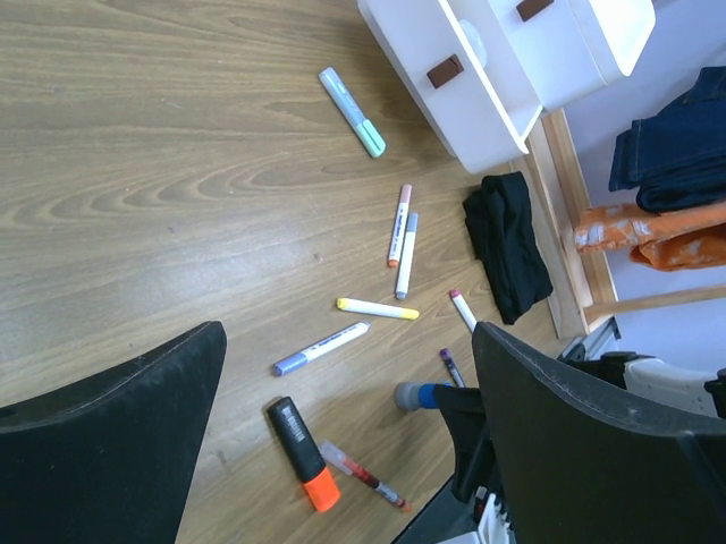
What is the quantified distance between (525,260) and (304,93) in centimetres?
44.7

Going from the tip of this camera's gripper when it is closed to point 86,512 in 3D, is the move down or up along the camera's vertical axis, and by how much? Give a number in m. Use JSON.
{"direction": "down", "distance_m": 0.023}

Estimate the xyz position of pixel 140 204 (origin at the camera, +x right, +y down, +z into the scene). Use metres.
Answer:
(-0.180, -0.058, 0.351)

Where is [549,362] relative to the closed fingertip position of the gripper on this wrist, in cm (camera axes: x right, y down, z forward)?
(5.0, 0.1, -4.4)

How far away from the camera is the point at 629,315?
1032mm

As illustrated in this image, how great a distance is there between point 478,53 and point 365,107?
0.15m

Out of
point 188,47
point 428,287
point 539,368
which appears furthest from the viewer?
point 428,287

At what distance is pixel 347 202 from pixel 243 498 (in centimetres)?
31.9

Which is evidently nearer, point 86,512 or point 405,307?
point 86,512

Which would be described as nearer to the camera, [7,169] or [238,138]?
[7,169]

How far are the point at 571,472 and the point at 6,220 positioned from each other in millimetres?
352

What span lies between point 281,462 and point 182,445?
0.30 metres

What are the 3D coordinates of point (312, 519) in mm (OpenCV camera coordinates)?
(-48, 219, 399)

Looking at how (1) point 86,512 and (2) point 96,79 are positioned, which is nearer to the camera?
(1) point 86,512

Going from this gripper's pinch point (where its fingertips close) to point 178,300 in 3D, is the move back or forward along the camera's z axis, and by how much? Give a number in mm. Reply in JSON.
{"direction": "forward", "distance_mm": 207}

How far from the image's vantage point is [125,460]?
8.9cm

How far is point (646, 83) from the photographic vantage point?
0.89 m

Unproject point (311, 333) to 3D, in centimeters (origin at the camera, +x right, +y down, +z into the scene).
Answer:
(-5.4, 5.6, 44.1)

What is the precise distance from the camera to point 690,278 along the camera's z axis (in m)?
0.91

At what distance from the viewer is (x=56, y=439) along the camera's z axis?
70mm

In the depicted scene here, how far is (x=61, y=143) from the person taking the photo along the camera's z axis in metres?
0.32

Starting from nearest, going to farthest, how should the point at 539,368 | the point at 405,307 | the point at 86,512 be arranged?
the point at 86,512 < the point at 539,368 < the point at 405,307

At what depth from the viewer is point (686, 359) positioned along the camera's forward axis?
967mm

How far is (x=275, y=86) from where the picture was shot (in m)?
0.47

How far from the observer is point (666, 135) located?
2.388 feet

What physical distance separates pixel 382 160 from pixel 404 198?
0.06 metres

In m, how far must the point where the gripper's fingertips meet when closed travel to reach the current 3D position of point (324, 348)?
0.29
